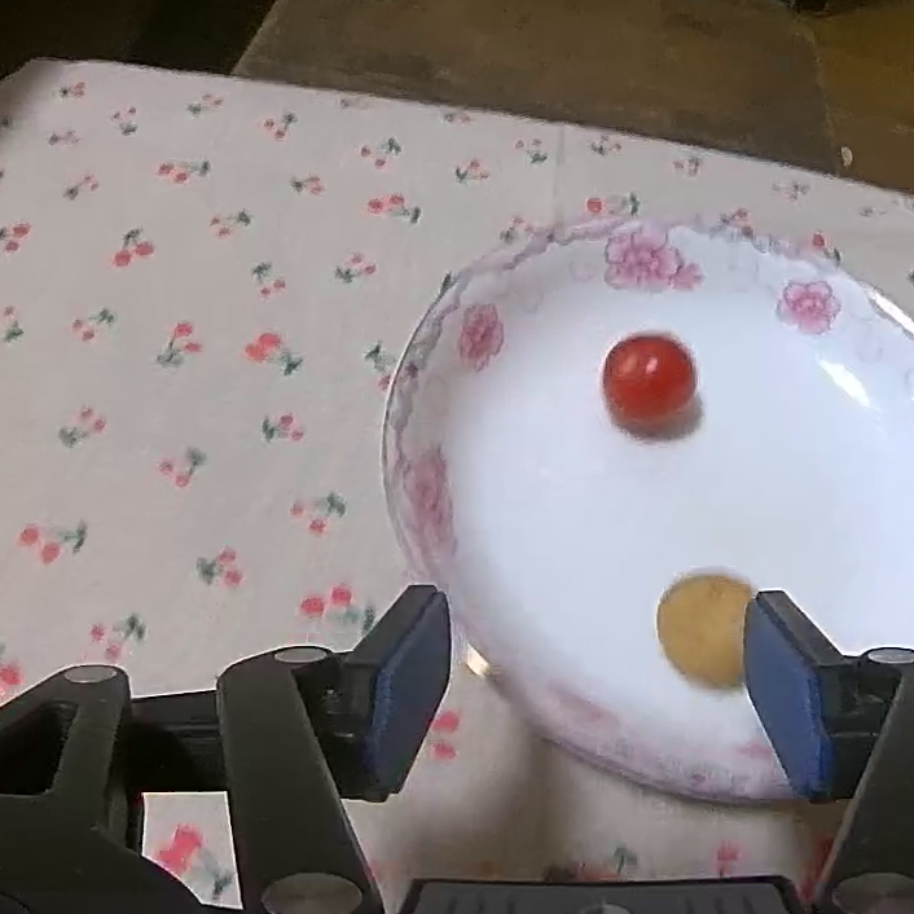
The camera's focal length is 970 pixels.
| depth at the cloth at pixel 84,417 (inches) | 10.1 |
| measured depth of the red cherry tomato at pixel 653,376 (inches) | 11.0 |
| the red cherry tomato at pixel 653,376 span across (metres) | 0.028 |
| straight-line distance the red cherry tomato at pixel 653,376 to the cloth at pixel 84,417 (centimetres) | 16.9 |
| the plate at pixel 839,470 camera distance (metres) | 0.299 |
